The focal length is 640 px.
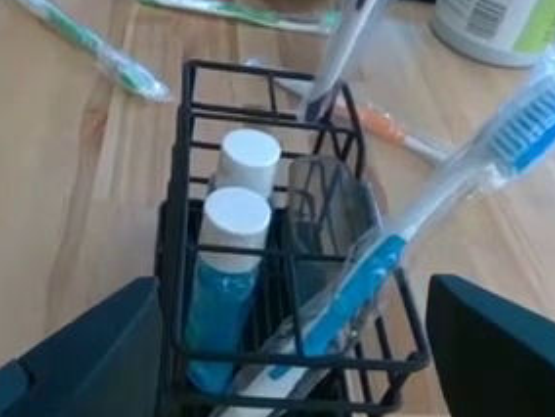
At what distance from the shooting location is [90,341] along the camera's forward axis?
0.255 ft

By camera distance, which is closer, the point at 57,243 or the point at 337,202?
the point at 337,202

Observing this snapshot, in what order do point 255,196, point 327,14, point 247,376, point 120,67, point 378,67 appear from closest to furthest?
point 247,376 → point 255,196 → point 120,67 → point 378,67 → point 327,14

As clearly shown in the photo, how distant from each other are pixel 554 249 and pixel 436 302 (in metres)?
0.33

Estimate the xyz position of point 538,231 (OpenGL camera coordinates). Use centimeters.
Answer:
(16.5, -1.4, -41.1)

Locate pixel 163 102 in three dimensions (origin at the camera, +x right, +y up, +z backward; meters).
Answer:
(-0.078, 0.072, -0.426)

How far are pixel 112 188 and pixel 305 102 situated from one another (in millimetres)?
138

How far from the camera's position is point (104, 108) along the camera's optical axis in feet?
1.34

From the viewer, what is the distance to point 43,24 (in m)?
0.47

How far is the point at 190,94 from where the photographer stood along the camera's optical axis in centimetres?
26.2

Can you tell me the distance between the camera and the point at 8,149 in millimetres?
361

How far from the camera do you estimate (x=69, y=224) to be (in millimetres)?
330

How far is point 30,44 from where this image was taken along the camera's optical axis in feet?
1.46

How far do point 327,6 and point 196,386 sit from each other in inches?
17.99

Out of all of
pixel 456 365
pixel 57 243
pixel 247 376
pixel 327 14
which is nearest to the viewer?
pixel 456 365

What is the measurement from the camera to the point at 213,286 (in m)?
0.22

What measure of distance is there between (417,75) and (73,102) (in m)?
0.28

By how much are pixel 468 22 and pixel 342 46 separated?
0.35 m

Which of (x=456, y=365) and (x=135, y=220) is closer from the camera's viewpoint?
(x=456, y=365)

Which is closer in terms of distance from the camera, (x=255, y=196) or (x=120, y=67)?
(x=255, y=196)

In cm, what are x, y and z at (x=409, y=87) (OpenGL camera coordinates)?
(10.5, 9.7, -51.2)

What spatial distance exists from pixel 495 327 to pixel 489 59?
52.7 centimetres

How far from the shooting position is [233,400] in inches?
7.58
